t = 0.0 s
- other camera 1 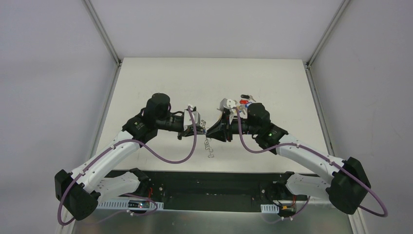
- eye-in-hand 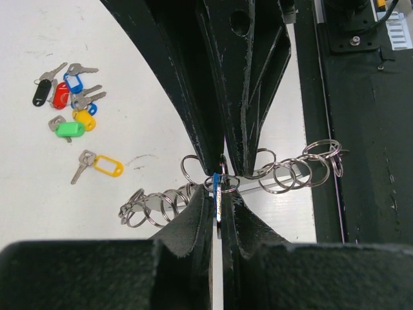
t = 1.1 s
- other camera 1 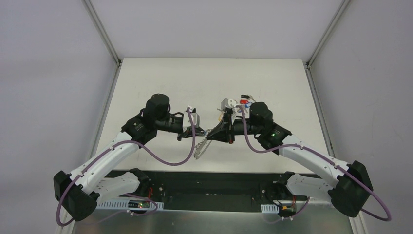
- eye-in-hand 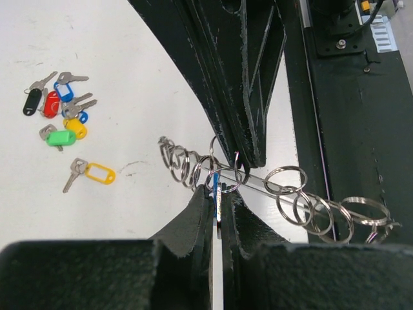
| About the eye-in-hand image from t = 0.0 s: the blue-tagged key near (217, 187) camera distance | 132 millimetres |
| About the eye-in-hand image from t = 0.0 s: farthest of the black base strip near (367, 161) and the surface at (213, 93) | the black base strip near (367, 161) |
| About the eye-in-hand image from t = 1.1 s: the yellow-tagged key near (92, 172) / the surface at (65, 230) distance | 86 millimetres |
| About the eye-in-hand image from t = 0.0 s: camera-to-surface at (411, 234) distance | 311 millimetres |
